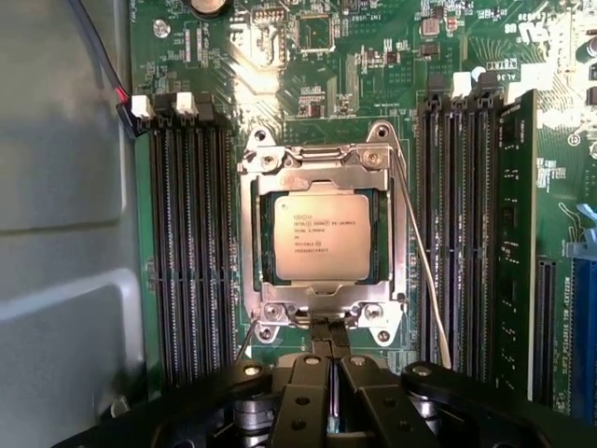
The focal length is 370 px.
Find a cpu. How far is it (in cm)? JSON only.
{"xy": [321, 238], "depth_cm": 16.5}
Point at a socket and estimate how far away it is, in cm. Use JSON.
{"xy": [323, 168], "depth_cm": 16.5}
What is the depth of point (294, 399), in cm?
8.7
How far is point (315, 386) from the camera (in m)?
0.10
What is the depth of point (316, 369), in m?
0.11
